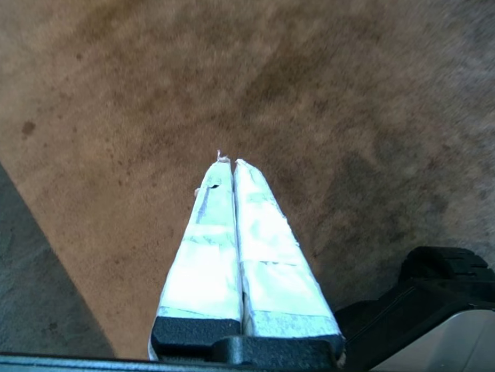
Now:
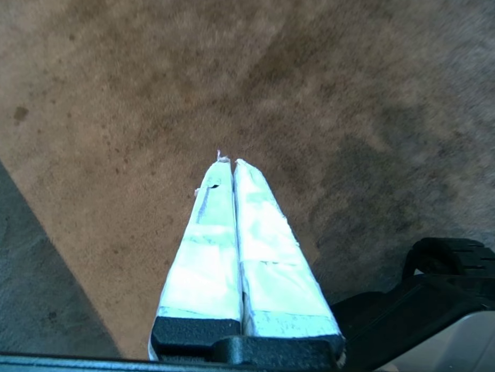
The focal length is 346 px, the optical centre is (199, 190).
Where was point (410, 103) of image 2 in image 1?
[399, 118]
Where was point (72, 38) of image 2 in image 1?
[79, 58]
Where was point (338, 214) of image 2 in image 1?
[333, 225]
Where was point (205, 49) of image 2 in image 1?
[204, 68]
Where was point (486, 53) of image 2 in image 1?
[468, 72]
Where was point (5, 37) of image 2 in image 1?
[16, 57]
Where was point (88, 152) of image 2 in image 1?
[92, 164]
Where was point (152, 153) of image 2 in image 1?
[154, 165]
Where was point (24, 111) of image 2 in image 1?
[32, 126]
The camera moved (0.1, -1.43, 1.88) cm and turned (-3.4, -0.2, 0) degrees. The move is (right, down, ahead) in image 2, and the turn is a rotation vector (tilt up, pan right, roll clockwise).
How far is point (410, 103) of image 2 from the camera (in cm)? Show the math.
In image 1: (399, 118)
Lens distortion: small
With the camera's turn undone = (399, 118) rotated by (3.4, 0.2, 0) degrees = (403, 96)
Parallax in x = 403 - 410 = -7 px, too small to triangulate
Estimated depth: about 50.4 cm
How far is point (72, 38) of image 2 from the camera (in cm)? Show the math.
In image 1: (79, 58)
Lens distortion: small
With the camera's turn undone = (79, 58) rotated by (3.4, 0.2, 0) degrees = (77, 34)
Parallax in x = 77 - 72 = 5 px, too small to triangulate
Estimated depth: about 50.5 cm
